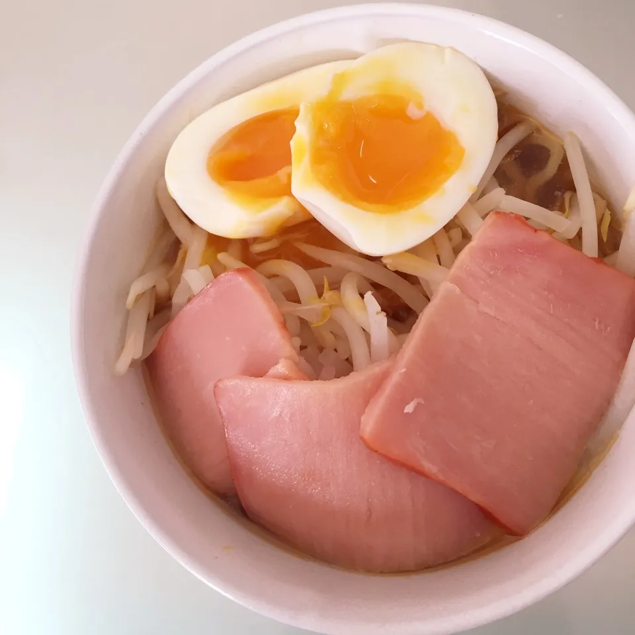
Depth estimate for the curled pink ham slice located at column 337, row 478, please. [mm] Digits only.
213
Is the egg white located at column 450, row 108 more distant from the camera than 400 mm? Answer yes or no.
no
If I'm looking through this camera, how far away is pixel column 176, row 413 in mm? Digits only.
234
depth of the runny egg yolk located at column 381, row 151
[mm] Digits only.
233
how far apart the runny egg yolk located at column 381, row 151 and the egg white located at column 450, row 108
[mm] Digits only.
20
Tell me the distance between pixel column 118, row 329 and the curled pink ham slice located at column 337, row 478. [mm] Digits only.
69
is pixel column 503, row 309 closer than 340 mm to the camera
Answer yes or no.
yes
